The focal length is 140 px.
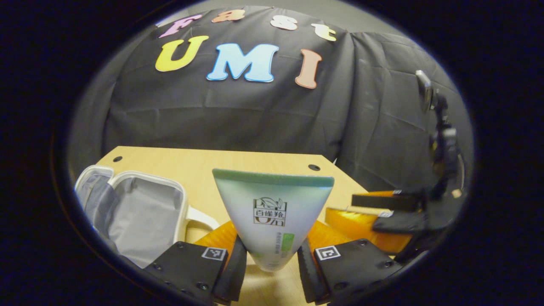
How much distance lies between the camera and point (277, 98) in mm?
827

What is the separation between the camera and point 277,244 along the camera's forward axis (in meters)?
0.08

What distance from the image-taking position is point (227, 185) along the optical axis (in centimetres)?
7.3

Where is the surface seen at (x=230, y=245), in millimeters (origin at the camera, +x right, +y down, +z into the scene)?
(-32, 80, 83)

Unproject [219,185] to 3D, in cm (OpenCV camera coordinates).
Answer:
(-3.0, 1.9, 7.4)

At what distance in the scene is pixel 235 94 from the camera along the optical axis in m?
0.76

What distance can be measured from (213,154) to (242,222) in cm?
62.9

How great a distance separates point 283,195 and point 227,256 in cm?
6.4

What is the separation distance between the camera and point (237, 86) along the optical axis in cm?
74.0

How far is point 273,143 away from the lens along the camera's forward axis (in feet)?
3.12

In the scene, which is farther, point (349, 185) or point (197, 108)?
point (197, 108)

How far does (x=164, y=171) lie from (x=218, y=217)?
0.33m

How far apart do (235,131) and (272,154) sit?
1.027ft

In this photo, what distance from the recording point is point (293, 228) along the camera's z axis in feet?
0.25

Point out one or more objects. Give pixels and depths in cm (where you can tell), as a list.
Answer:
- worktop [238,159]: 63.3 cm
- open suitcase [140,213]

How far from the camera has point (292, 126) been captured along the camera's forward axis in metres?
0.93

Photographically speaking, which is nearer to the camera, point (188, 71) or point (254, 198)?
point (254, 198)

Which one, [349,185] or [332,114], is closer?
[349,185]
